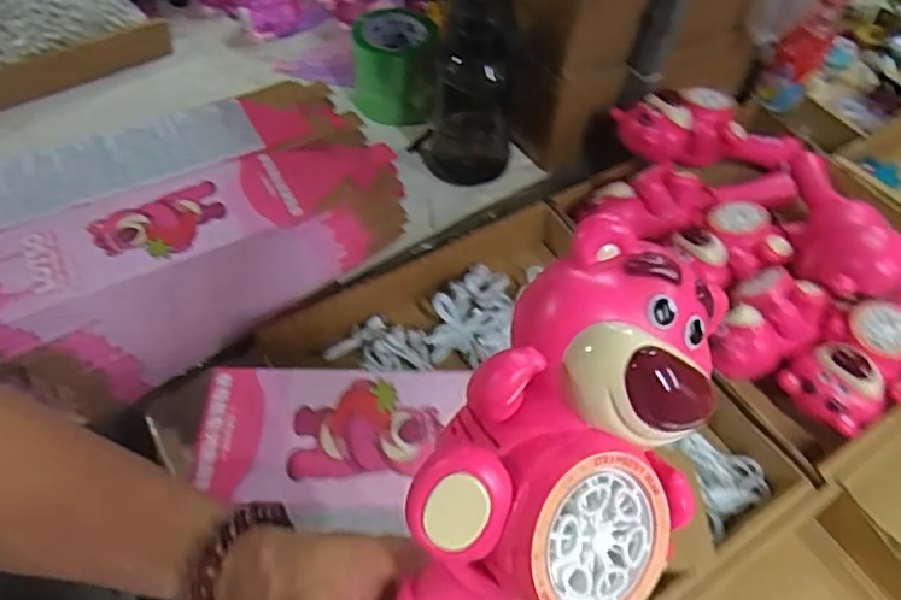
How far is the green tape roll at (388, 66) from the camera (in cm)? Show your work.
Edge pixels: (396, 7), (396, 126)
Actual size ≈ 15.7 cm
Size in pixels = 126 - 7 = 119 px
Focal length ≈ 690 px
Distance from the camera = focal length * actual size / size in pixels = 690 * 15.7 / 119 = 91.0 cm
